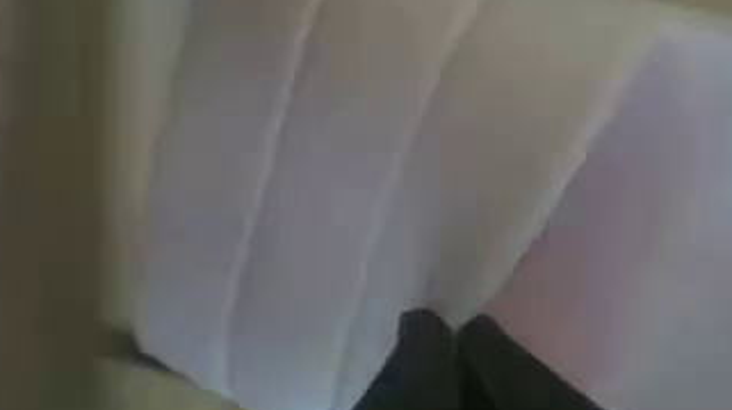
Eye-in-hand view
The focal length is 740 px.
What's the camera's distance to point column 532, row 112? about 12.9 centimeters
What is the direct line distance between point column 220, row 1 and point column 418, row 74? about 4.5 centimeters
What depth would a depth sensor at the camera report for point column 539, row 397? about 7.6 centimeters
Judging from the image, how far is point column 532, row 112 from point column 550, row 53? about 1.1 centimeters
I need the actual distance from point column 678, row 281 to point column 539, row 397, not the on-screen one. about 7.6 centimeters
Guess how far point column 418, row 74 is from the lens. about 13.5 centimeters
Figure out whether point column 220, row 1 or point column 682, row 35 is nearer the camera. point column 682, row 35
